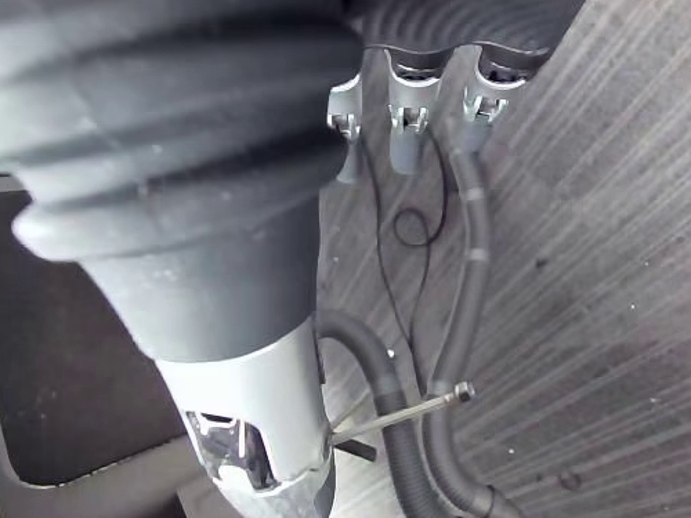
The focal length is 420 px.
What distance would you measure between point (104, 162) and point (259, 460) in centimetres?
6.2

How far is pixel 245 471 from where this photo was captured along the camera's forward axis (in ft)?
0.268

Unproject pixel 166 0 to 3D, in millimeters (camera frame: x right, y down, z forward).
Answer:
(-16, -24, 40)

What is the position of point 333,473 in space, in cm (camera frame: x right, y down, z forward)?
(-0.3, 5.4, 10.2)

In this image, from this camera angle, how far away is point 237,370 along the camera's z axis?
2.56 inches

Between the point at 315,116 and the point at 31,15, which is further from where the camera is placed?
the point at 315,116

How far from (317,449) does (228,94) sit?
0.072 metres

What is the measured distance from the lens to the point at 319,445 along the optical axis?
0.088 m

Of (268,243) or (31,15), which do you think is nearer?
(31,15)

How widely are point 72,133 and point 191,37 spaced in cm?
1.5

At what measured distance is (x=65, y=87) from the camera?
0.040 metres

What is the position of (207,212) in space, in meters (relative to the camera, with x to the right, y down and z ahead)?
(-0.016, -0.005, 0.050)

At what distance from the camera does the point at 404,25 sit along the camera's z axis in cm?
7.7

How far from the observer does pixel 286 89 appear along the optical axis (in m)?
0.050

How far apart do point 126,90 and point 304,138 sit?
0.021 metres

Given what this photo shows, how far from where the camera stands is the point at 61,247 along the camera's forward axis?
0.049m

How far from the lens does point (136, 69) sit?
4.1 centimetres

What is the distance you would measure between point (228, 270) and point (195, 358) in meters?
0.017

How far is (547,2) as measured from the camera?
0.080 m

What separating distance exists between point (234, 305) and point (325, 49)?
0.117 ft
